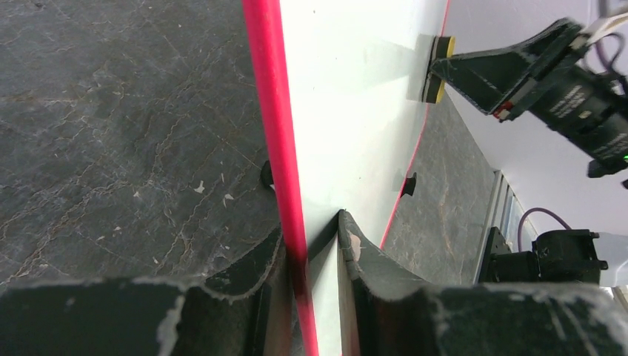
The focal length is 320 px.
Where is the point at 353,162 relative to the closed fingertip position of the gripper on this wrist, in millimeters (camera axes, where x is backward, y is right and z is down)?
(-1, 18, -27)

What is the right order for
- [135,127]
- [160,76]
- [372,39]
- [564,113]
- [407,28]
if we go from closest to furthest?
1. [372,39]
2. [407,28]
3. [135,127]
4. [160,76]
5. [564,113]

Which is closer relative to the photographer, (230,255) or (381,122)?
(381,122)

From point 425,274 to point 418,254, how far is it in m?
0.03

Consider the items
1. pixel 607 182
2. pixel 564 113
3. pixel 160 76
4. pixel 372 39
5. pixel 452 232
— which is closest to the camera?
pixel 372 39

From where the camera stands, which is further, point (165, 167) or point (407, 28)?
point (165, 167)

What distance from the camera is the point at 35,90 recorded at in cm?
20.2

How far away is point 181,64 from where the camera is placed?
278 millimetres

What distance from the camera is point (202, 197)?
0.25 meters

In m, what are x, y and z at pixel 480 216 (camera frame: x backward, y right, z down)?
(-0.603, 0.305, 0.071)

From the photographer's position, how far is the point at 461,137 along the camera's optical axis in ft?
2.20

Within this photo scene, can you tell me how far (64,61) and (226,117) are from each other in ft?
0.39

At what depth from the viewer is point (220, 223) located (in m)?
0.26

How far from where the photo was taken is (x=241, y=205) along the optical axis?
27.3 cm

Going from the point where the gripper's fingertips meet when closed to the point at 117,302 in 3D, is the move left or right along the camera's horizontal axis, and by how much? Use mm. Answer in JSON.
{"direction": "left", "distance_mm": 19}

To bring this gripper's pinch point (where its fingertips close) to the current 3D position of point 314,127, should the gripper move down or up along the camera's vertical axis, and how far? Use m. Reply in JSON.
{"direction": "up", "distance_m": 0.034}

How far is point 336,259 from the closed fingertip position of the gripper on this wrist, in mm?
23

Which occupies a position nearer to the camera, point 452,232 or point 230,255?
point 230,255

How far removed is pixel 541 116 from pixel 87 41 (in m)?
0.40

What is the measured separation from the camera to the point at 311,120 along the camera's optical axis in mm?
96

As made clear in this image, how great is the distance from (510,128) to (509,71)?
1.524 ft

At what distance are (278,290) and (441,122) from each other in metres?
0.60

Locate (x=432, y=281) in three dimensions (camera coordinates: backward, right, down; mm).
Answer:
(-427, 151, 137)

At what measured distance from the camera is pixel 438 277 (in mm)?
440

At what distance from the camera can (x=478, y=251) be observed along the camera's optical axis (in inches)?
21.55

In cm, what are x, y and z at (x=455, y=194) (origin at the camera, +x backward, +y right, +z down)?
(-56.1, 24.0, 2.7)

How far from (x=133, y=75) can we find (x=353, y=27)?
20.7cm
